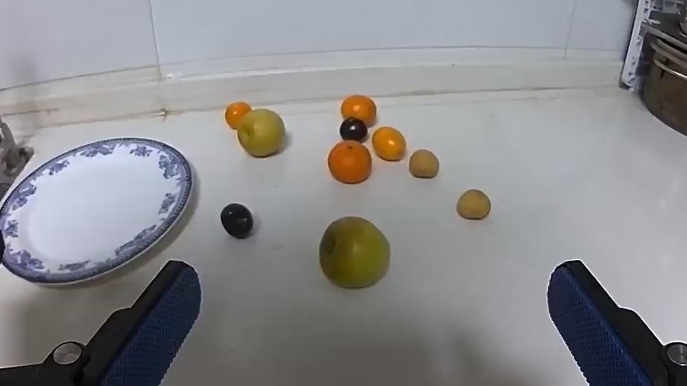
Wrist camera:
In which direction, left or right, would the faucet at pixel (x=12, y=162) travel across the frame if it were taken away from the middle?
left

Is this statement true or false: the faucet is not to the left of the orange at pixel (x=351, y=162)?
false

